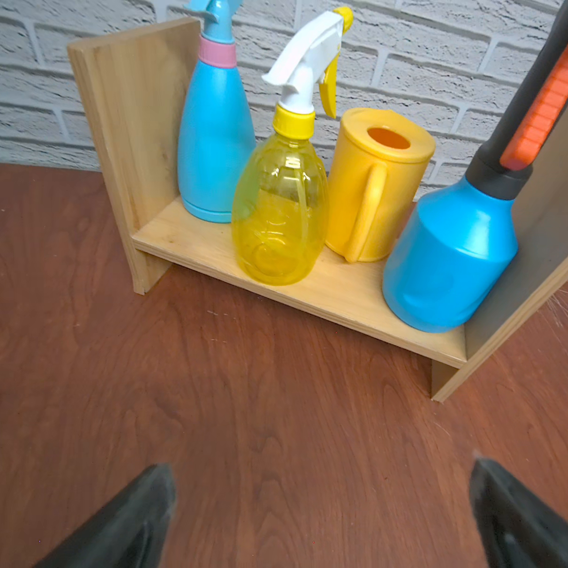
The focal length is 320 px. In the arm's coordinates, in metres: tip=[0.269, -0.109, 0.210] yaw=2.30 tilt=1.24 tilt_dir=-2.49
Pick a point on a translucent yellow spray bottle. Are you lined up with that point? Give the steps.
Translucent yellow spray bottle: pixel (279, 214)
Where the gripper would land if it went straight down: (268, 560)
Offset right in the image ≈ -0.026 m (measured in the arm's xy plane; from this camera angle, the point appears right of the landing spot)
Offset up in the image ≈ 0.193 m
Image right, in the arm's axes = (cos(yaw), sin(yaw)) = (cos(2.30), sin(2.30)) = (-0.666, 0.746)
Image up, in the arm's axes = (-sin(yaw), cos(yaw)) = (-0.746, -0.666)
Move = offset right * image right + offset up * image up = -0.026 * (-0.666, 0.746) + 0.193 * (-0.746, -0.666) = (-0.127, -0.148) m
Goal = tip + move = (0.269, -0.109) + (-0.127, -0.148) = (0.142, -0.257) m
Distance to move = sqrt((-0.127)^2 + (-0.148)^2) = 0.195 m
Lined up (within 0.02 m)? 0.195 >= 0.02, so no
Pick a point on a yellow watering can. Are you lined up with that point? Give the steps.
Yellow watering can: pixel (384, 148)
Where the gripper would land if it went straight down: (268, 560)
Offset right in the image ≈ 0.054 m
Offset up in the image ≈ 0.245 m
Image right, in the arm's axes = (cos(yaw), sin(yaw)) = (cos(2.30), sin(2.30)) = (-0.666, 0.746)
Image up, in the arm's axes = (-sin(yaw), cos(yaw)) = (-0.746, -0.666)
Move = offset right * image right + offset up * image up = 0.054 * (-0.666, 0.746) + 0.245 * (-0.746, -0.666) = (-0.219, -0.123) m
Goal = tip + move = (0.269, -0.109) + (-0.219, -0.123) = (0.050, -0.232) m
Distance to move = sqrt((-0.219)^2 + (-0.123)^2) = 0.251 m
Lined up (within 0.02 m)? 0.251 >= 0.02, so no
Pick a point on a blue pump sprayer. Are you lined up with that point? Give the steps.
Blue pump sprayer: pixel (216, 140)
Where the gripper would land if it went straight down: (268, 560)
Offset right in the image ≈ -0.093 m
Offset up in the image ≈ 0.268 m
Image right, in the arm's axes = (cos(yaw), sin(yaw)) = (cos(2.30), sin(2.30)) = (-0.666, 0.746)
Image up, in the arm's axes = (-sin(yaw), cos(yaw)) = (-0.746, -0.666)
Move = offset right * image right + offset up * image up = -0.093 * (-0.666, 0.746) + 0.268 * (-0.746, -0.666) = (-0.138, -0.248) m
Goal = tip + move = (0.269, -0.109) + (-0.138, -0.248) = (0.131, -0.357) m
Distance to move = sqrt((-0.138)^2 + (-0.248)^2) = 0.284 m
Lined up (within 0.02 m)? 0.284 >= 0.02, so no
